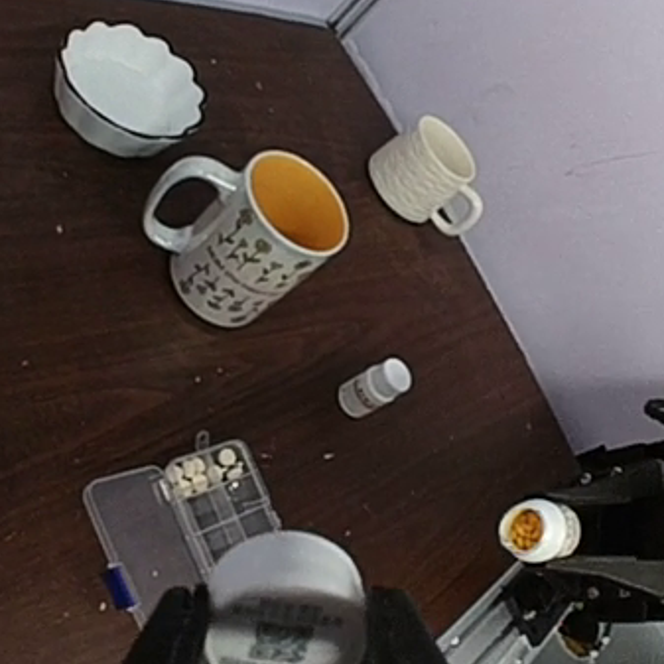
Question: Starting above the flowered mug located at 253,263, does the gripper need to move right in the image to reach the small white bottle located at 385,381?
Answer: yes

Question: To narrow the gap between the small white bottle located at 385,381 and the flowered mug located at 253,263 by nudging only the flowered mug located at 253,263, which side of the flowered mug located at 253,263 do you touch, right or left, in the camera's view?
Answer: left

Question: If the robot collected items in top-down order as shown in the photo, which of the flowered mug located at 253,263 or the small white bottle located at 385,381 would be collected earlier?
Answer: the flowered mug

